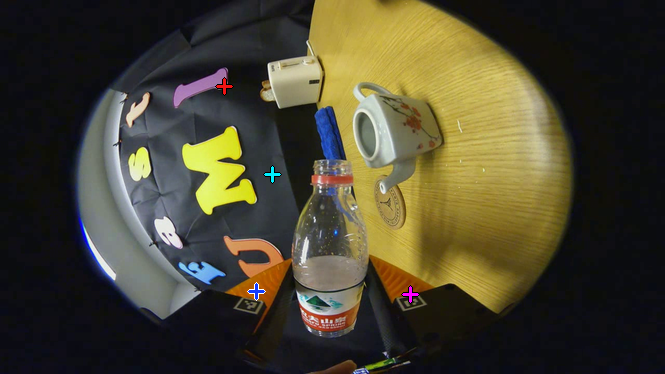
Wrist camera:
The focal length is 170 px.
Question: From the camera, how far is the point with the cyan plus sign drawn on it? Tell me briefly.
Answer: I'd estimate 55.4 cm.

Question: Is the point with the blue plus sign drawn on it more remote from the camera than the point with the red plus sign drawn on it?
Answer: No.

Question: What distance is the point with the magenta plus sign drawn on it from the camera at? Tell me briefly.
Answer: Close to 6.7 cm.

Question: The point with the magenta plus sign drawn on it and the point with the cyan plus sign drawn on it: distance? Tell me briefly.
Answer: ~56.5 cm

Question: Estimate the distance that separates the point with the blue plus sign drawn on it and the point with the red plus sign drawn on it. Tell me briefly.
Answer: approx 77.8 cm

